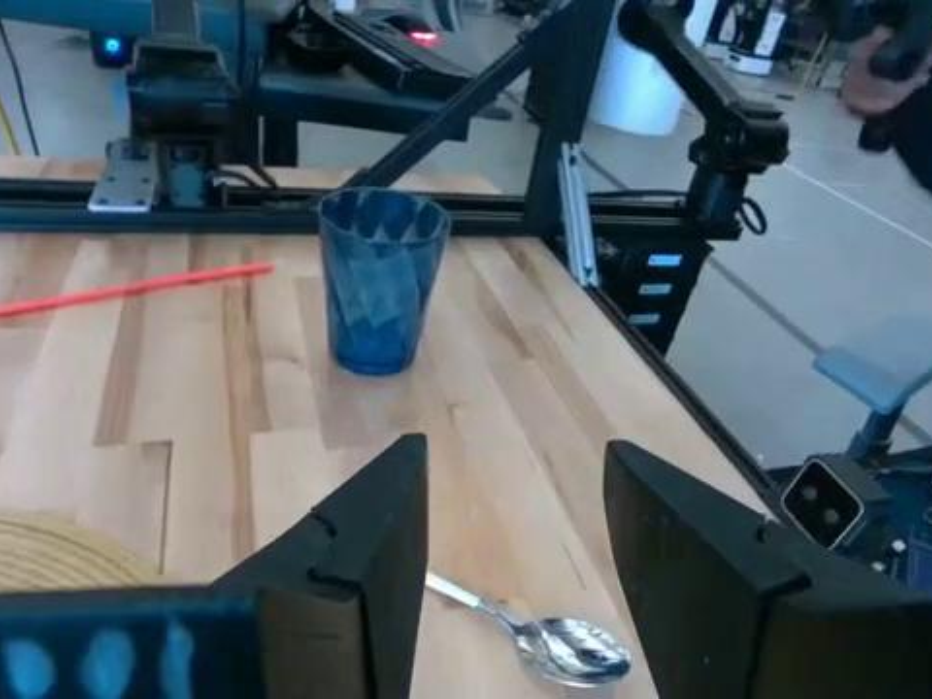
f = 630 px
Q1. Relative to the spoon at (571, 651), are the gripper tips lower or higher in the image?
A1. higher

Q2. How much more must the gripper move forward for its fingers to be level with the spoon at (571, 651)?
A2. around 5.5 in

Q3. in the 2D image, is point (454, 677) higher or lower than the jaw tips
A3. lower

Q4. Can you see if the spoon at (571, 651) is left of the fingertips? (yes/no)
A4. no

